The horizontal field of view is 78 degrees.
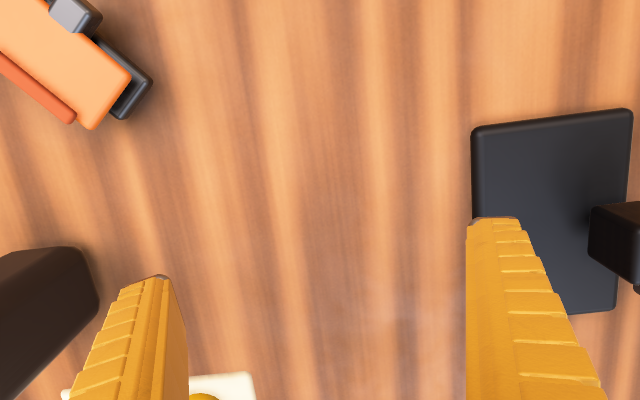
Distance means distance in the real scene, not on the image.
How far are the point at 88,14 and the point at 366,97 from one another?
14.5 cm

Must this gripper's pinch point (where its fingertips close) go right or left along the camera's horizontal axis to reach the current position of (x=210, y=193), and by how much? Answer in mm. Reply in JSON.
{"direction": "left", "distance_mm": 67}

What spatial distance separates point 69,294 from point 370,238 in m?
0.178

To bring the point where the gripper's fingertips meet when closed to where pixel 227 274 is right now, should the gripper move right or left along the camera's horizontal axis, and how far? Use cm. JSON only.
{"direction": "left", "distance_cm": 6.0}

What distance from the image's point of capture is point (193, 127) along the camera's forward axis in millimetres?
229

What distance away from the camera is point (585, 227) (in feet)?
0.770

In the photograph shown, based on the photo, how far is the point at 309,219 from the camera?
0.244 meters

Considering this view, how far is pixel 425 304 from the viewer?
26.0cm

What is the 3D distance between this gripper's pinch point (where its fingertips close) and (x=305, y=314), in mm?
107

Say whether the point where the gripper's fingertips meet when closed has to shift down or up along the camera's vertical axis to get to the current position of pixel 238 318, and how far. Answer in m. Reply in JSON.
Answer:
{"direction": "down", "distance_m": 0.047}

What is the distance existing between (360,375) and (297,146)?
16.6 centimetres

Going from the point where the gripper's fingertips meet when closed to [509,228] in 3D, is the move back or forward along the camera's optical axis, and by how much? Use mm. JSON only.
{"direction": "back", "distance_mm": 26}

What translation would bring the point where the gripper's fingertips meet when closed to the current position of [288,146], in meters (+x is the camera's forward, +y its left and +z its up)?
(0.065, 0.019, 0.064)

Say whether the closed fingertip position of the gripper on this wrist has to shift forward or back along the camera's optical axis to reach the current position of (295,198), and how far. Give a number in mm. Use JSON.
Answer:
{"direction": "forward", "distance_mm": 74}

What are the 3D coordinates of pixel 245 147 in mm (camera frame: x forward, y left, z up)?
(232, 44, 31)

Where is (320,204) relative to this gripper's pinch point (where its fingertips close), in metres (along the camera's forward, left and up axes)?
(0.075, 0.000, 0.029)

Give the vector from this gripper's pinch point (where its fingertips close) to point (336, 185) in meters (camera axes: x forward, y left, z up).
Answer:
(0.071, -0.009, 0.041)

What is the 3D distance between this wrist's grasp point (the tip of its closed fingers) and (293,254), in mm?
86

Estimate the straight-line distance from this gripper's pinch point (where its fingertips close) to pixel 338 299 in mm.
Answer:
100

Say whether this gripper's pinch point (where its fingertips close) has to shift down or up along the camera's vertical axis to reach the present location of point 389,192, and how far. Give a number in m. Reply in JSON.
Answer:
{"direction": "up", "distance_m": 0.037}
